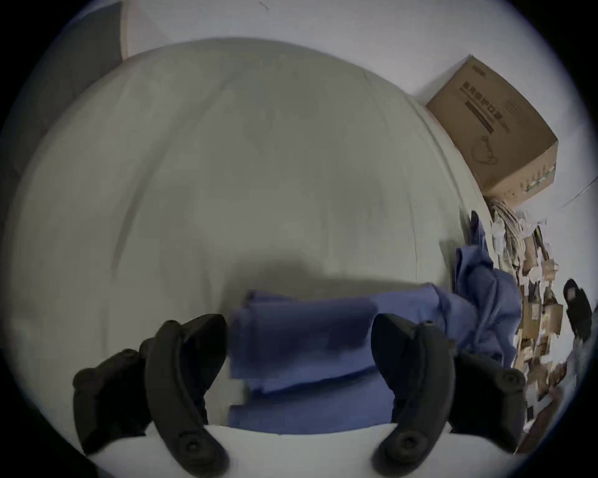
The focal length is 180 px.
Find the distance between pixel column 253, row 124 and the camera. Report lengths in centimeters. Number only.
14.2

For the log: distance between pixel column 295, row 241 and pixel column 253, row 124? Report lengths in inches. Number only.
4.8

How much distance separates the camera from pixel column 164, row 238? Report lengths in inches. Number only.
3.5

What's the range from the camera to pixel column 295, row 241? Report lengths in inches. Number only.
4.5

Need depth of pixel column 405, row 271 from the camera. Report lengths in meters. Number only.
0.139

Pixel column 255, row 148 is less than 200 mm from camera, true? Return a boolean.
true

